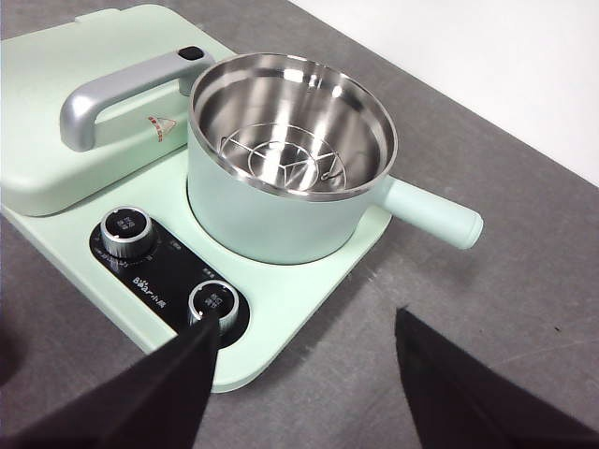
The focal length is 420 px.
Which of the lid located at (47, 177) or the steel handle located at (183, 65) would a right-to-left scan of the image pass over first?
The steel handle.
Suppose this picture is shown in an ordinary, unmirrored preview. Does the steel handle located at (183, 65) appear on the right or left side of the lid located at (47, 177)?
Right.
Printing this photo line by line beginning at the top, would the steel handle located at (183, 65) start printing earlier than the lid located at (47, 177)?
Yes.
